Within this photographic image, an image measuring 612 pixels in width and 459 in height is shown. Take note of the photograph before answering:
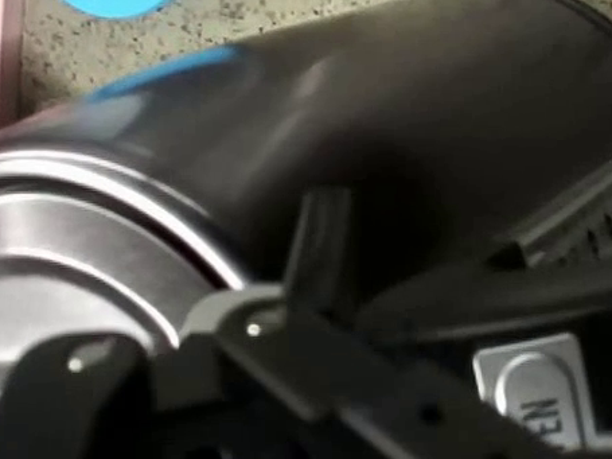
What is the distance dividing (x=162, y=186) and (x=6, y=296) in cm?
4.2

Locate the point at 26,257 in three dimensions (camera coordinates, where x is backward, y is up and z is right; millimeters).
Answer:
(-198, -5, -52)

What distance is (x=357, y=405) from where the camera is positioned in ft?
0.311

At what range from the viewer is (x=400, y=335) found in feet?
0.489

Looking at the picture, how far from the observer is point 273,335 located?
11.5cm

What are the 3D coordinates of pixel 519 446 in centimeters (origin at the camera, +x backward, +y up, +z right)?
(-8.8, -1.9, 1.9)

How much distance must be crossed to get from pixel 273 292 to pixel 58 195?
0.080m

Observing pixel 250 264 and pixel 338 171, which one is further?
pixel 338 171

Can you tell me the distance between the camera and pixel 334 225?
14.2cm

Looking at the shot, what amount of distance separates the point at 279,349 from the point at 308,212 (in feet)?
0.118

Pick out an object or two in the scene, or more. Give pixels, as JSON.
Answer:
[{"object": "kettle", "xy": [384, 116]}]

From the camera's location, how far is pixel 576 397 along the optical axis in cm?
15.0

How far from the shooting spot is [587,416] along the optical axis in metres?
0.151

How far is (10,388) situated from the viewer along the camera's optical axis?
10.8cm

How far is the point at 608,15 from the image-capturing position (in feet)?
1.158
